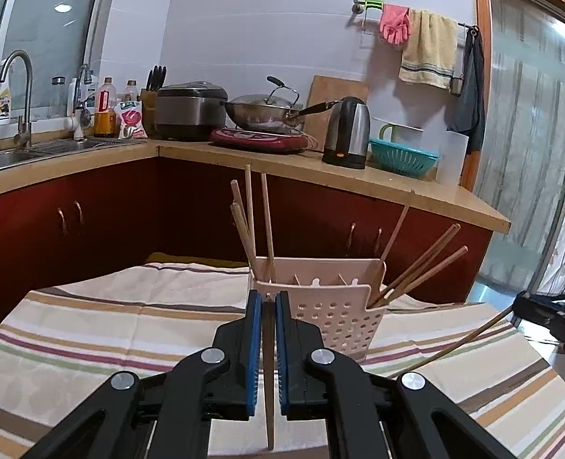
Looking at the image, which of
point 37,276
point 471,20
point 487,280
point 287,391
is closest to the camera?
point 287,391

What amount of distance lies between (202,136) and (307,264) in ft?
2.839

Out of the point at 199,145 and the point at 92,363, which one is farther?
the point at 199,145

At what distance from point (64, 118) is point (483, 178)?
6.805 ft

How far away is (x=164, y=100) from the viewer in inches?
37.86

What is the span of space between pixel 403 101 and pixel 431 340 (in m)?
1.044

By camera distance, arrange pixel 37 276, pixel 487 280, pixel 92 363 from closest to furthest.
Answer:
pixel 92 363 < pixel 37 276 < pixel 487 280

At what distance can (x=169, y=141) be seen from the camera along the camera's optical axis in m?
0.990

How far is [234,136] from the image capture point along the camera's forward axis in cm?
92.7

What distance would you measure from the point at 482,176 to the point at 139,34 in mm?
2038

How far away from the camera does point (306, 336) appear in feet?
0.294

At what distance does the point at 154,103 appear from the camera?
3.553 feet

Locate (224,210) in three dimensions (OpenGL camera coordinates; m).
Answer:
(-0.182, 0.058, -0.896)

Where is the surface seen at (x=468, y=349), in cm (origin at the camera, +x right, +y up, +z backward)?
(34.4, -21.9, -41.8)

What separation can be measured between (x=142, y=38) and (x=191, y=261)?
139.7 cm

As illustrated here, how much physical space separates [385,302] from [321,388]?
1.039ft

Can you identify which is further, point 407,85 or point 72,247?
point 407,85

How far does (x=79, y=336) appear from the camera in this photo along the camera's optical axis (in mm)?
325

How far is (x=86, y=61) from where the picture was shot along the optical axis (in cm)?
103.4

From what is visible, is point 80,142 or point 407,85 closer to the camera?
point 80,142

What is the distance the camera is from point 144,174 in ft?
2.872

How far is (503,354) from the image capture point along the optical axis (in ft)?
1.308

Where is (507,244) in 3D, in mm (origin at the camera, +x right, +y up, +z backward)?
(1352, -88, -1347)
